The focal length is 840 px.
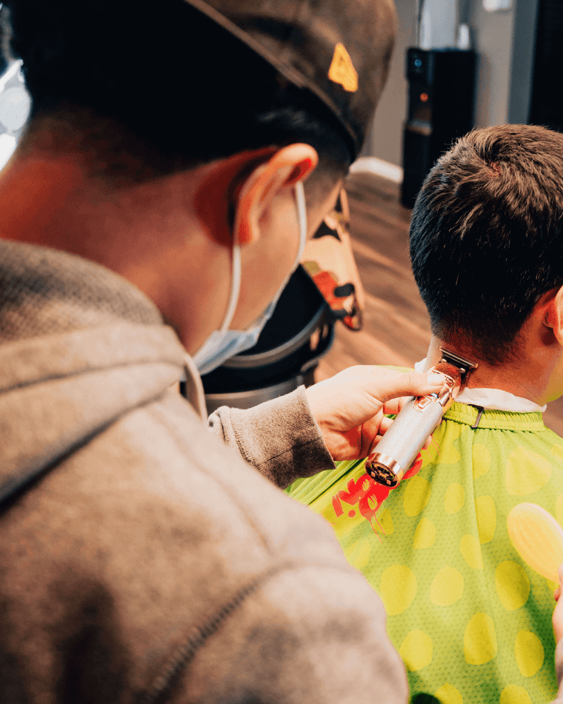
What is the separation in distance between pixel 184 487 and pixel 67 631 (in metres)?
0.10

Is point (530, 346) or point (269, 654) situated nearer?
point (269, 654)

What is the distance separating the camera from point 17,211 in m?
0.55

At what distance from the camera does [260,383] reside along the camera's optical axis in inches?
78.7

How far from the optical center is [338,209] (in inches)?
74.0

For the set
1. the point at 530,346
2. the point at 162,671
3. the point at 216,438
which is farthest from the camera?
the point at 530,346

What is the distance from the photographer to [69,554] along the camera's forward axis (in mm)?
451

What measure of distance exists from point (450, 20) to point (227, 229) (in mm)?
5719

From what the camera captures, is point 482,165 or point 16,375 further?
point 482,165

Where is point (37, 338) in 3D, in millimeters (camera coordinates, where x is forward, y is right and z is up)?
(482, -137, 7)

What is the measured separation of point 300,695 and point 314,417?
0.67 metres

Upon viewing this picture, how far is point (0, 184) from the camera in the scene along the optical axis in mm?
568

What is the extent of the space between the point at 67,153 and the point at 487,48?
5.65 metres

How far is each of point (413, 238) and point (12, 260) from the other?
89cm

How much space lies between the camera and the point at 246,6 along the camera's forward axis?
0.57 meters

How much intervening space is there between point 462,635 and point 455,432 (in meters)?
0.32

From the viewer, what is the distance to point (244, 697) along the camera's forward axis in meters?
0.43

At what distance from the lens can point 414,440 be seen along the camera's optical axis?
1.04m

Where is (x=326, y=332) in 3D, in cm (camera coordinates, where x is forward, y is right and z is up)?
(211, 12, 5)

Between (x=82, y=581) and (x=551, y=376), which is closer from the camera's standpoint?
(x=82, y=581)

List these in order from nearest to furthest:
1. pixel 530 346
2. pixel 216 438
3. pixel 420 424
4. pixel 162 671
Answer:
1. pixel 162 671
2. pixel 216 438
3. pixel 420 424
4. pixel 530 346

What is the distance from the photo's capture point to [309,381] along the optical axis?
246 centimetres

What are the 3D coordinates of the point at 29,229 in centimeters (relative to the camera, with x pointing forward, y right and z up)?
(54, -16, 8)
